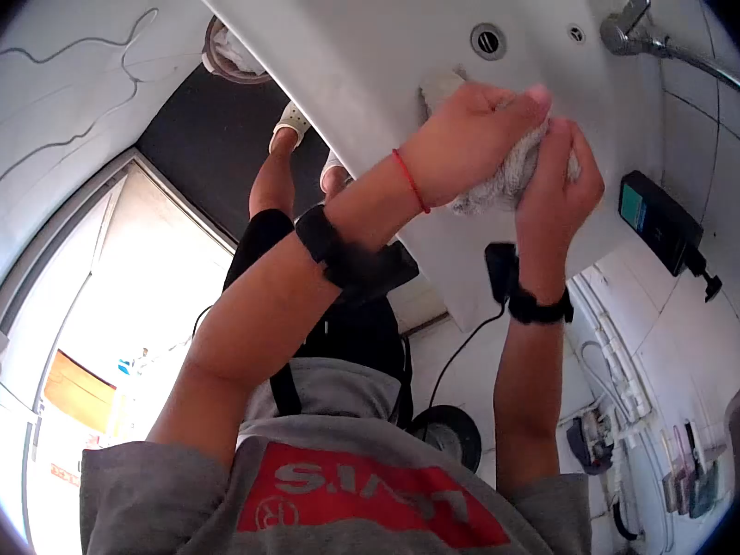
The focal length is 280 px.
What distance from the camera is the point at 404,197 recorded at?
0.18 m

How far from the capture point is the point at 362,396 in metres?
0.40

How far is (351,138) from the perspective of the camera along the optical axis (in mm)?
246

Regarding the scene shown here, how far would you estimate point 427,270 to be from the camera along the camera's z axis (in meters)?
0.39

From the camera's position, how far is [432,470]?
0.706 feet

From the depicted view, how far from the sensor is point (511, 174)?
6.67 inches

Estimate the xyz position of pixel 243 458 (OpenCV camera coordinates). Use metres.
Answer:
(-0.105, 0.153, 0.185)

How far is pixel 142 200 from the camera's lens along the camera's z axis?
3.098 feet

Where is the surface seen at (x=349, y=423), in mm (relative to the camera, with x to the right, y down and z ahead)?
(-23, 170, 299)

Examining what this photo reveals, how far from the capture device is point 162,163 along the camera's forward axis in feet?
3.04

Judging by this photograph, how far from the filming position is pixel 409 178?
6.73 inches
